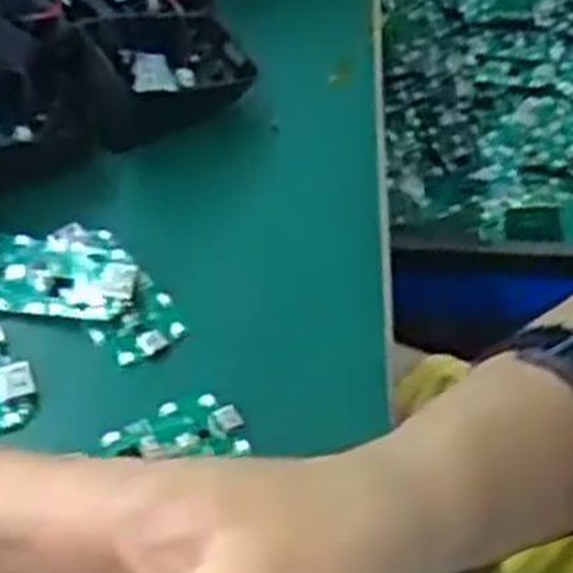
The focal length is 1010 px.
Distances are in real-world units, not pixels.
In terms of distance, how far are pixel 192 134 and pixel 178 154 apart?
10 millimetres

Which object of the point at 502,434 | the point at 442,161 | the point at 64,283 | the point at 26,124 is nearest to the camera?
the point at 502,434

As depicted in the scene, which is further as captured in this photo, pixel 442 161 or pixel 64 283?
pixel 442 161

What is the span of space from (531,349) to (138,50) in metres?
0.20

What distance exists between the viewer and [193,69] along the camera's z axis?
16.71 inches

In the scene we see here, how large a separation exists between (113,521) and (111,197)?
0.20 m

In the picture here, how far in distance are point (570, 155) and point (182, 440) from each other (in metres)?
0.44

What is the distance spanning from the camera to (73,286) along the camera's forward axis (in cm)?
36.1

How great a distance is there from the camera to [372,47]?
447 millimetres

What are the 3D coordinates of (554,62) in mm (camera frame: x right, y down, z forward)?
(187, -156, 730)

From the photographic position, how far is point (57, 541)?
21.2 centimetres

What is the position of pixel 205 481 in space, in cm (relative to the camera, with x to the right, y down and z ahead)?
(-1.8, 4.2, 21.7)

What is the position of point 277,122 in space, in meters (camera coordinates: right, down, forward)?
(-0.004, -0.067, 0.419)

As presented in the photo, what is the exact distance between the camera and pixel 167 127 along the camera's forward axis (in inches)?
15.86

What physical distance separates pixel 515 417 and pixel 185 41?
0.723 feet

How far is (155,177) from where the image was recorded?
15.80 inches

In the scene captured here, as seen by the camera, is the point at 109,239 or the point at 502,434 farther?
the point at 109,239

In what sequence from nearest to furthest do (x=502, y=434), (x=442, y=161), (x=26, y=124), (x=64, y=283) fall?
(x=502, y=434)
(x=64, y=283)
(x=26, y=124)
(x=442, y=161)

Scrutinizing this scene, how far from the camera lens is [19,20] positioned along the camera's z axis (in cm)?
39.4

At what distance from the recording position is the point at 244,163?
41.3cm

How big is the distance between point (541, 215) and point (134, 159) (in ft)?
0.97

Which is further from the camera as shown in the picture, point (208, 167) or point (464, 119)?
point (464, 119)

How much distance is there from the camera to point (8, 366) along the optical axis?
0.34 metres
